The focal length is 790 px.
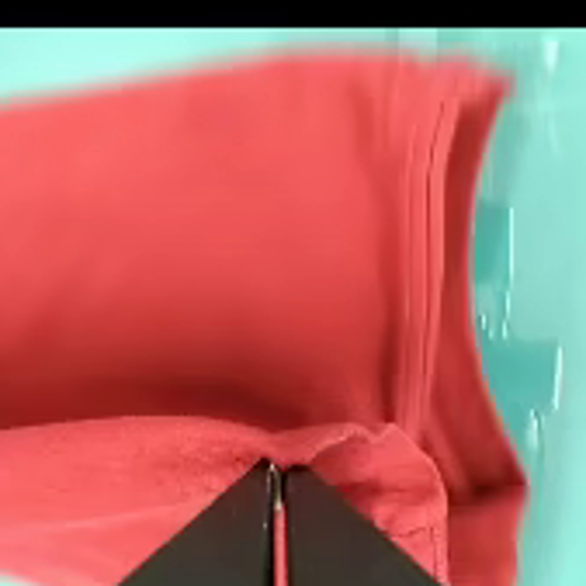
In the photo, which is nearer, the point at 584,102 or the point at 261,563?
the point at 261,563

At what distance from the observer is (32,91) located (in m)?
0.312

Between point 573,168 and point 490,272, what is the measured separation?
0.048 m

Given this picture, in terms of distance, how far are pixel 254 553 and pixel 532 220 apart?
8.72 inches

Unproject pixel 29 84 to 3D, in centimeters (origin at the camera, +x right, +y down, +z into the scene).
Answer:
(-10.3, -8.2, 31.4)

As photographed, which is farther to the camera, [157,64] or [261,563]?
[157,64]

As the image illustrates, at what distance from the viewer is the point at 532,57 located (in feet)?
1.007

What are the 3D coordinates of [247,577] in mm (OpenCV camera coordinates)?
(-6, 41, 111)

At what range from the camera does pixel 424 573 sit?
0.114 meters

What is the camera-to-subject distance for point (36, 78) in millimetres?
314

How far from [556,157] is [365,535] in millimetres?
220

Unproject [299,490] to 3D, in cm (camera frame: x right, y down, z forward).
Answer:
(0.1, 3.7, 14.7)

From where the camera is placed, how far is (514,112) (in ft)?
1.007

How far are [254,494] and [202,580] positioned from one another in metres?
0.037

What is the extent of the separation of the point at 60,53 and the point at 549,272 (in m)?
0.206

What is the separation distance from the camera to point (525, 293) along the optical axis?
0.308 metres

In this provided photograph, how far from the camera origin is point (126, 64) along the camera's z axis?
31.1cm

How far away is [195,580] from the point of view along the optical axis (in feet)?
0.353

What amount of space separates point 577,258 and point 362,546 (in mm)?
216

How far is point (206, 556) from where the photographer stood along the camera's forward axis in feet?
0.380
